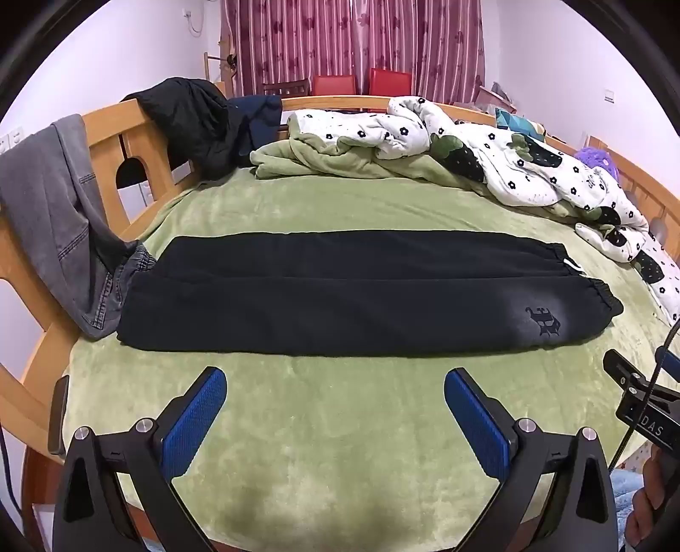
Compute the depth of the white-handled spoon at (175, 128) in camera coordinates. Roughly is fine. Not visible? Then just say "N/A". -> N/A
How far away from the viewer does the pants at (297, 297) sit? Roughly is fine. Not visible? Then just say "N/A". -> 360 mm
